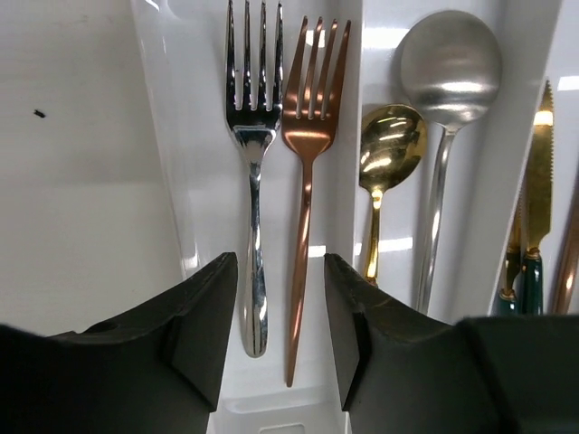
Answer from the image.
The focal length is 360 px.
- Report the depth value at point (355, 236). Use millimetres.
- Approx. 195 mm.
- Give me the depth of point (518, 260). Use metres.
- Approx. 0.219 m.
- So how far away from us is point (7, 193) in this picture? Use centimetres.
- Approx. 17.1 cm.
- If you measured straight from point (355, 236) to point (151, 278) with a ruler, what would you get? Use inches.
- Approx. 4.6 in.
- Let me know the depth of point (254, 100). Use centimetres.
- Approx. 16.0 cm.
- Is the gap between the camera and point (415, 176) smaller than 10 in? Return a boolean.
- True
